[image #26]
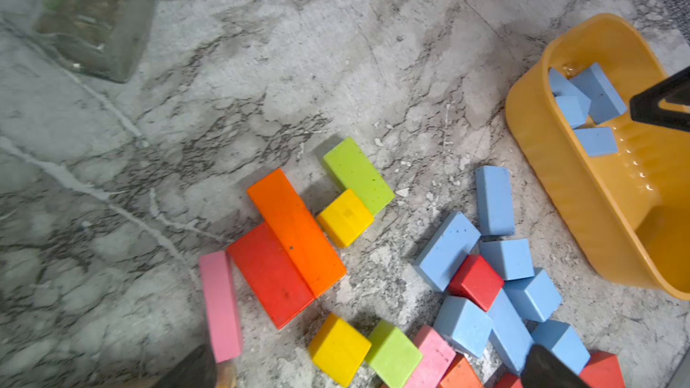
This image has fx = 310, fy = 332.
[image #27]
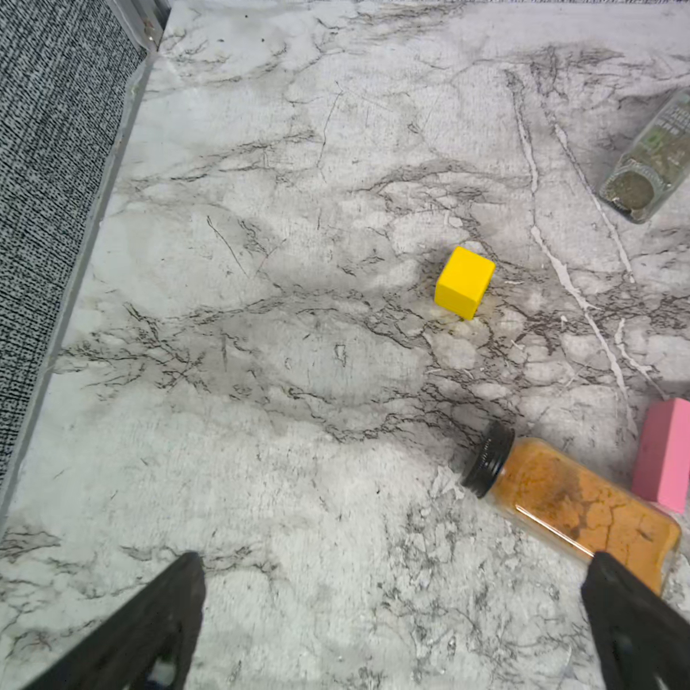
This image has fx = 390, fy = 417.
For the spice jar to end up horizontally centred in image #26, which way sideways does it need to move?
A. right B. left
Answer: A
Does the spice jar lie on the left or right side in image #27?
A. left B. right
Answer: B
